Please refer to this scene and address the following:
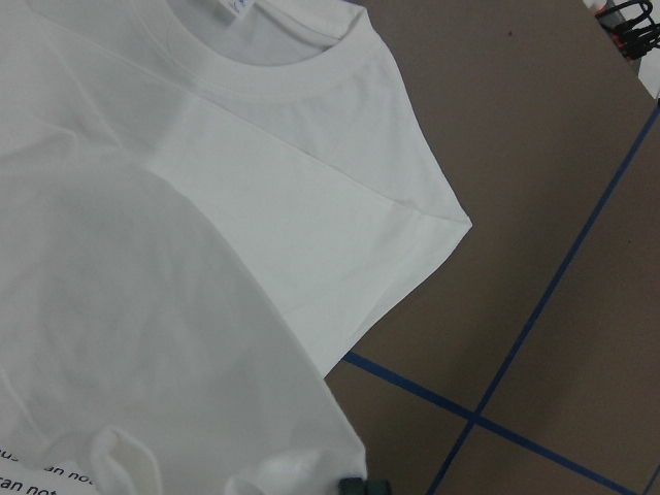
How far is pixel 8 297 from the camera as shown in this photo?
0.269 m

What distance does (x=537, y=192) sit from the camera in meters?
0.465

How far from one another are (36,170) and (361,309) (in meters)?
0.252

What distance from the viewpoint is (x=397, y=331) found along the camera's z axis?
0.430 m

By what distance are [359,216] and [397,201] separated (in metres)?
0.037

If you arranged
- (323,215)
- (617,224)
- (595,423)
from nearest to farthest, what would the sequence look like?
(323,215), (617,224), (595,423)

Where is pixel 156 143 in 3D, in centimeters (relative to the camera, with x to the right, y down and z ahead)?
(-11.4, -6.9, 31.3)

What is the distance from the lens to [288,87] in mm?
342

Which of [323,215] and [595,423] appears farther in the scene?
[595,423]

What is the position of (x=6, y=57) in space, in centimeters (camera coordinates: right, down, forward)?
(-18.4, -11.0, 27.1)

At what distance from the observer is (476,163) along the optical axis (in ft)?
1.401

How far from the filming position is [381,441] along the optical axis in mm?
451

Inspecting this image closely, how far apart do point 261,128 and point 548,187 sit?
293 millimetres

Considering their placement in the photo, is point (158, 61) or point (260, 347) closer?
point (260, 347)

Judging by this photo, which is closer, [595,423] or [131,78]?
[131,78]

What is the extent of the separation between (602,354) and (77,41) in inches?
23.67

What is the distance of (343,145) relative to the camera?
369 millimetres

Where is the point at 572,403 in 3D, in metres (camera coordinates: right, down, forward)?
(0.284, 0.180, 0.562)

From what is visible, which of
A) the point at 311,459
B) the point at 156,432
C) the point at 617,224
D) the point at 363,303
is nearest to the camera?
the point at 311,459

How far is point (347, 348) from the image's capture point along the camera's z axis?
0.406 meters

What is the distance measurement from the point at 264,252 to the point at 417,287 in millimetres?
148

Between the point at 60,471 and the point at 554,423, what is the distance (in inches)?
19.75

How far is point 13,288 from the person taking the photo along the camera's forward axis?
0.888 ft
